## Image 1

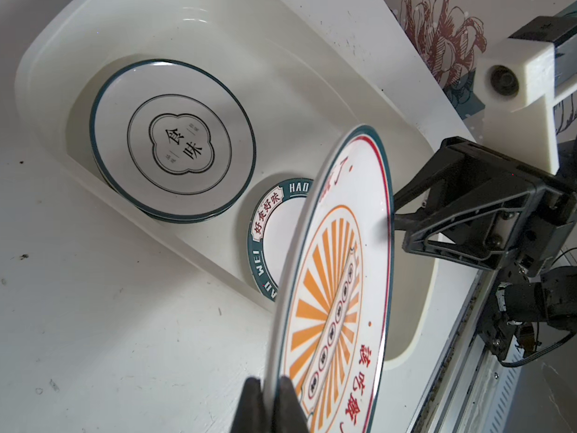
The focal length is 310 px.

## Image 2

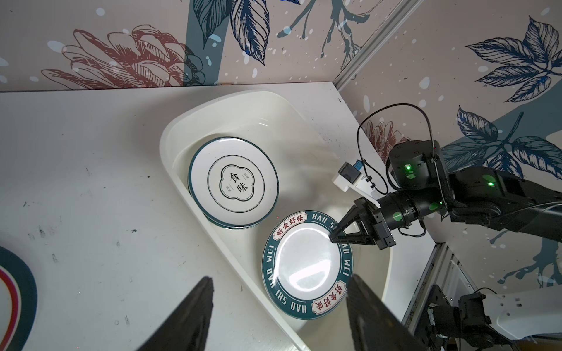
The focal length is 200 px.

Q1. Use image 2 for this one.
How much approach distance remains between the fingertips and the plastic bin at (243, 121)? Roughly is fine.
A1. 399mm

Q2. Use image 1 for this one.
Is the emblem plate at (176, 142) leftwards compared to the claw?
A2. Yes

